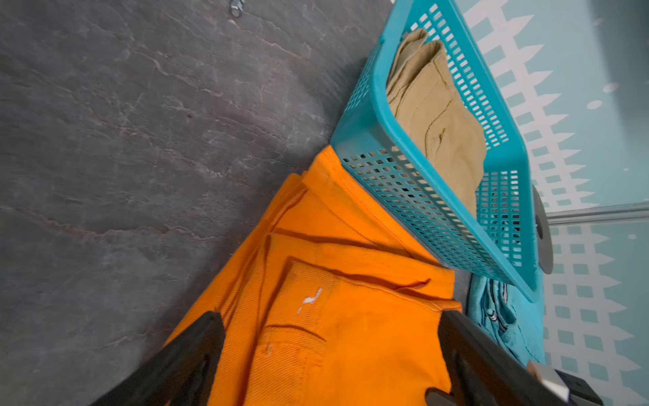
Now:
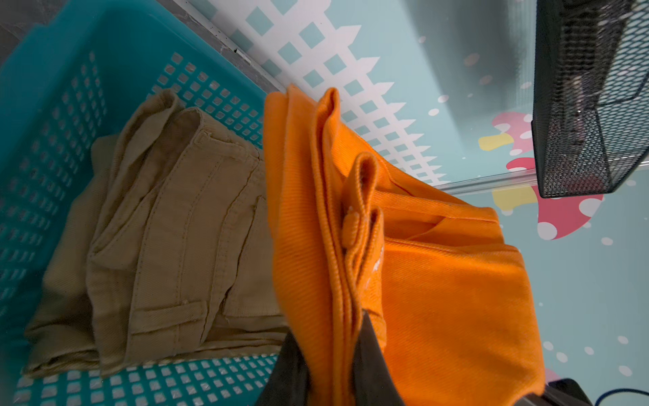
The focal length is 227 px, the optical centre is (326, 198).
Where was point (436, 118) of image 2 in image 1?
[597, 113]
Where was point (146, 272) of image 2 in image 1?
hidden
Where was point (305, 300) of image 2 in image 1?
moved
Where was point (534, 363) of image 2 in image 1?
out of view
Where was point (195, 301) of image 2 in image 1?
hidden
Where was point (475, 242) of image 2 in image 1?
out of view
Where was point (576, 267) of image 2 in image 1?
out of view
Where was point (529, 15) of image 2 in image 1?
out of view
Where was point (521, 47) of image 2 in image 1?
out of view
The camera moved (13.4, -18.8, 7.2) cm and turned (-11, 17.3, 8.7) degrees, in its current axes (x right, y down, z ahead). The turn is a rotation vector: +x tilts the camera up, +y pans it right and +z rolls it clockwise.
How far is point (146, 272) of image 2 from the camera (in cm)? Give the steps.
Match in image 1: hidden, so can't triangulate
Depth by eye ≈ 18.2 cm
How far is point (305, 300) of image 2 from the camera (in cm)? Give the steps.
Match in image 1: it moved, so can't triangulate
Depth by eye ≈ 6.8 cm
